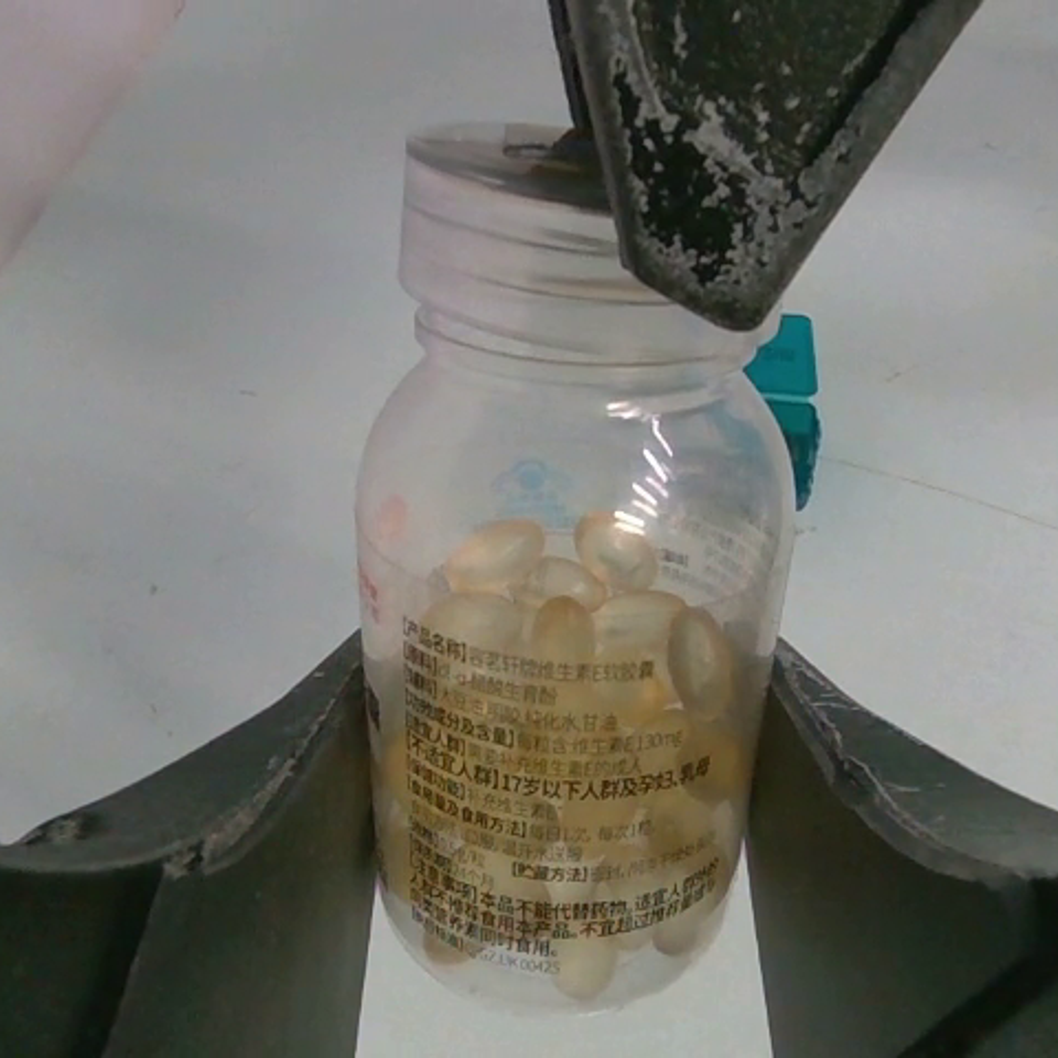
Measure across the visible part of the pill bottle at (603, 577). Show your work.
Real span ≈ 4.7 cm
Endpoints: (358, 541), (779, 604)
Span in pixels = sqrt((779 - 358)^2 + (604 - 541)^2) = 426 px
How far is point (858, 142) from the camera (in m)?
0.074
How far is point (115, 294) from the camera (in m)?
0.531
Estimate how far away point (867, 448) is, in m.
0.353
